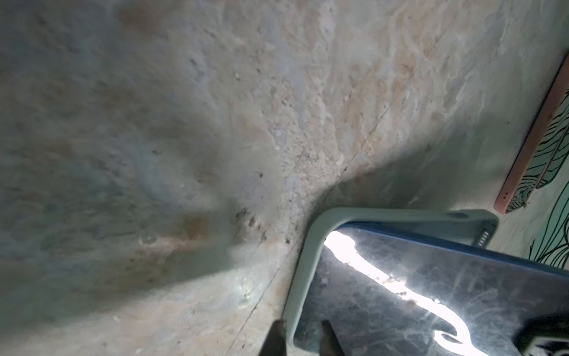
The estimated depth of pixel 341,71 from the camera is 10 centimetres.
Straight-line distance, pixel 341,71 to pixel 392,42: 3 centimetres.
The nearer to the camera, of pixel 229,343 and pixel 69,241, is pixel 69,241.
